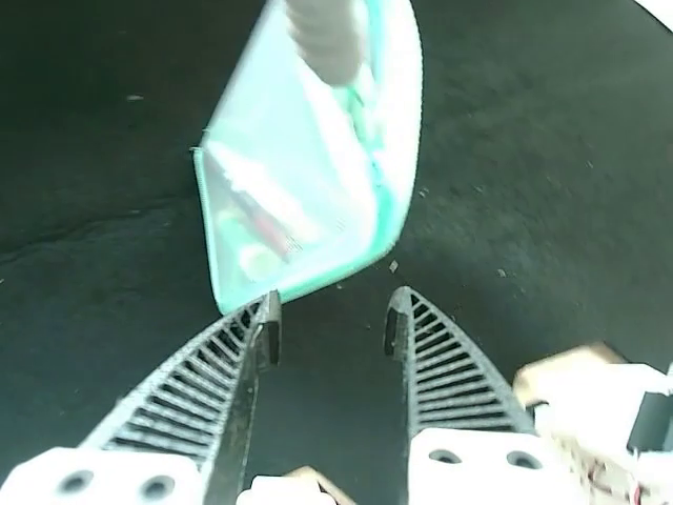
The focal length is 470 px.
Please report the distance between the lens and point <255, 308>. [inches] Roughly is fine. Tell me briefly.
The camera is 5 inches from point <255, 308>.
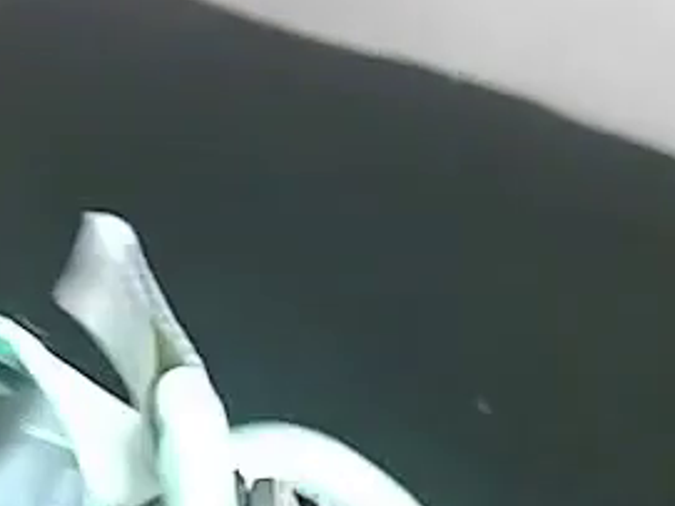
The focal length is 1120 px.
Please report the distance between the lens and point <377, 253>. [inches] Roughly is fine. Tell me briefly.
The camera is 24 inches from point <377, 253>.
